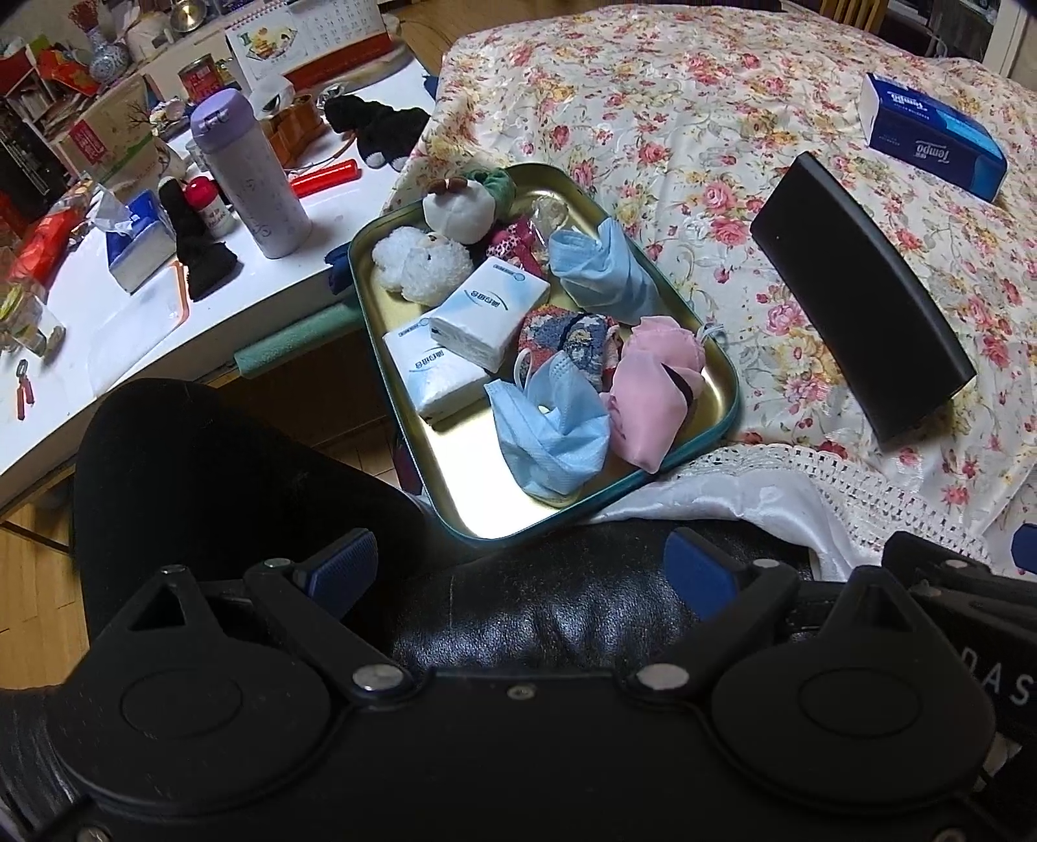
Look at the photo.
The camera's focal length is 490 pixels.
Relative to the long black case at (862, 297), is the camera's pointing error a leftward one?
yes
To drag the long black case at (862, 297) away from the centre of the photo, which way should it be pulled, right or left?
right
